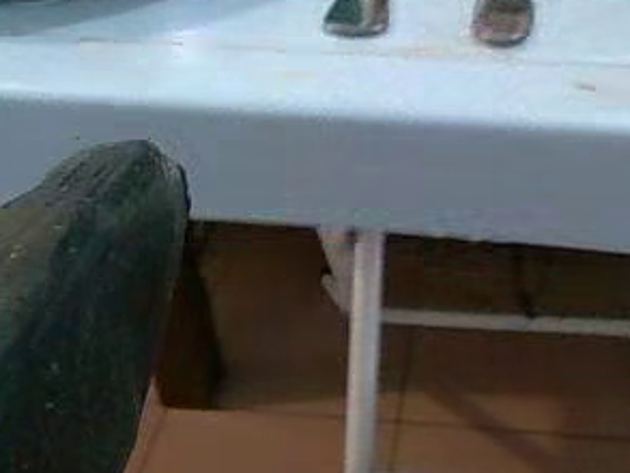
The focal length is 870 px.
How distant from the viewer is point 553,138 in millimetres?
199

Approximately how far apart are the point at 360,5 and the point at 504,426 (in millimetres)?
834

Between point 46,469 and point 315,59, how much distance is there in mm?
172

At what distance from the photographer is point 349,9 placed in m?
0.245

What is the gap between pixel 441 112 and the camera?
0.669 feet

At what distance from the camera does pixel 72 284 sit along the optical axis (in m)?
0.074

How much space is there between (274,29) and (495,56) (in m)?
0.065

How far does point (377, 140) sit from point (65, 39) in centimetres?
10.1

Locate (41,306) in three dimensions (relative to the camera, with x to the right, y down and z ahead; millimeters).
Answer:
(-21, 5, 70)

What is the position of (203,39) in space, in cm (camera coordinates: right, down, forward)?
(-3.1, -5.5, 24.4)

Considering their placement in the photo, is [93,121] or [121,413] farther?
[93,121]

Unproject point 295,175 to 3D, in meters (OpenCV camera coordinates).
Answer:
(-0.004, -0.016, 0.220)

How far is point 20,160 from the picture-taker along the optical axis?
0.238 m

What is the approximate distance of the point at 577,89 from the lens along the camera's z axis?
206mm

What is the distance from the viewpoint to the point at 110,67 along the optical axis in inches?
9.26

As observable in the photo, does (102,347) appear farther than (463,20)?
No

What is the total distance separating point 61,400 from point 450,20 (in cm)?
19.4

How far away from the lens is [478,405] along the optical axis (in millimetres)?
1032

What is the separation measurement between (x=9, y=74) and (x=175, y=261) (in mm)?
156

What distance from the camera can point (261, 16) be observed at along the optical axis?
25.5cm
